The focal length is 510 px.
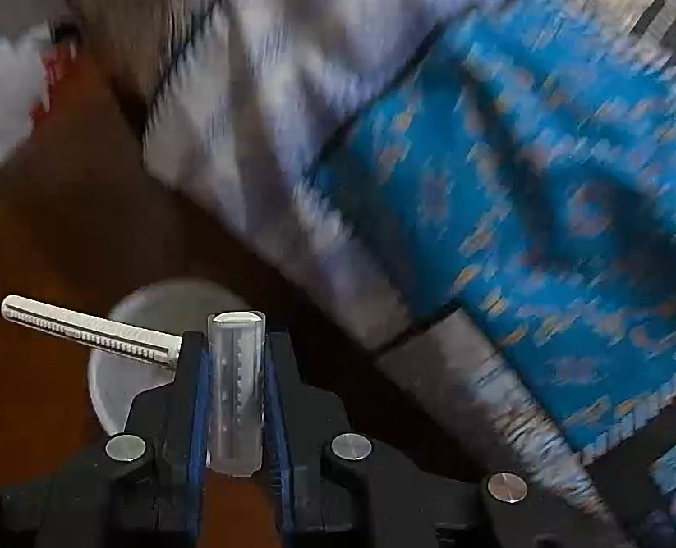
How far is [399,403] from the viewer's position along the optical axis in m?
0.65

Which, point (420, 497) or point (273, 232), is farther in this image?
point (273, 232)

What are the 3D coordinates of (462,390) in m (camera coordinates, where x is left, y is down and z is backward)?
(-0.078, 0.071, -0.299)

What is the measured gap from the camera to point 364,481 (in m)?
0.07

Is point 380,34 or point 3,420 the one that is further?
point 3,420

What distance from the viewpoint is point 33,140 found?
75.1 centimetres

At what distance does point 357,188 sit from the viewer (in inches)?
11.49

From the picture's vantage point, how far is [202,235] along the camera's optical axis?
709 mm

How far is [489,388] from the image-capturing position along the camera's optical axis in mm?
288

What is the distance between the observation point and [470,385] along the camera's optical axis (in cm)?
29.3

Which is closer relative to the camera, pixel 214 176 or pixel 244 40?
pixel 244 40

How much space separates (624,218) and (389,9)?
0.17 metres

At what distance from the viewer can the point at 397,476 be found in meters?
0.08

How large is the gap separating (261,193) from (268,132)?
4.6 cm

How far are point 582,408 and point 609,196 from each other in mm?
122

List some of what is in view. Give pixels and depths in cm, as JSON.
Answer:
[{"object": "ribbed silver metal rod", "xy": [86, 331], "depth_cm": 14.6}, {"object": "blue patterned blanket", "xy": [569, 189], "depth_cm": 24.5}, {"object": "translucent plastic tube", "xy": [236, 394], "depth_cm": 11.7}]

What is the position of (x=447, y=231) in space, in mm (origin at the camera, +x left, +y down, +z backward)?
(-60, -22, -271)

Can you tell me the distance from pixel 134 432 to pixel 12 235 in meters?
0.78
